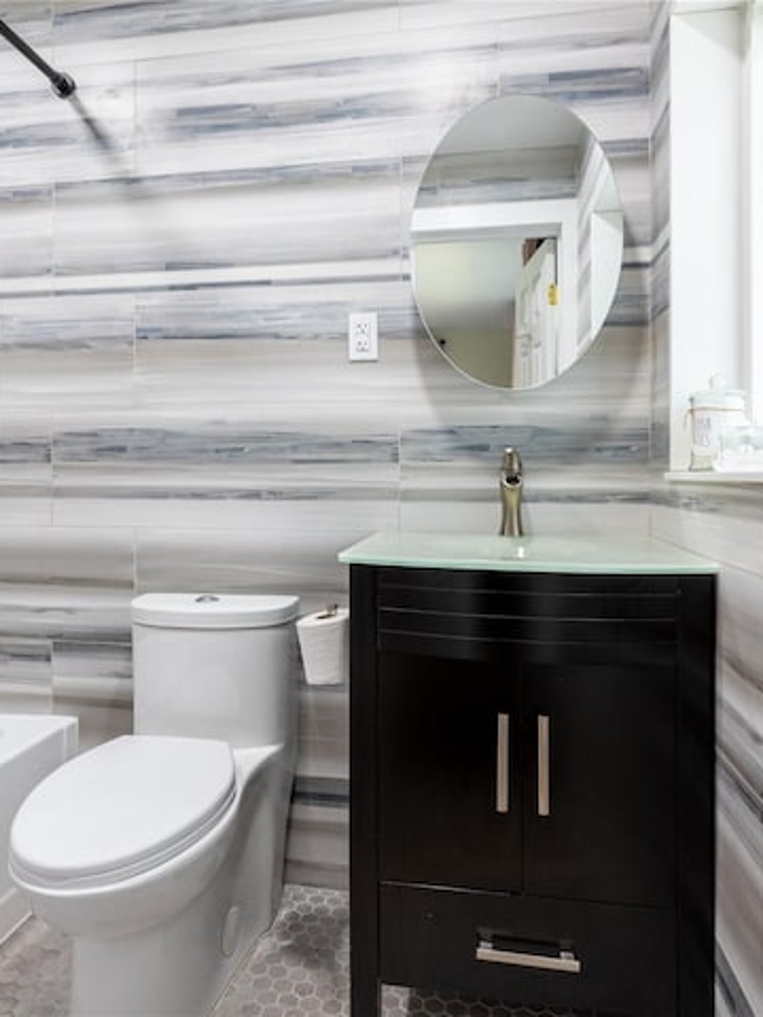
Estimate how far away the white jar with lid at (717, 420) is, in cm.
122.8
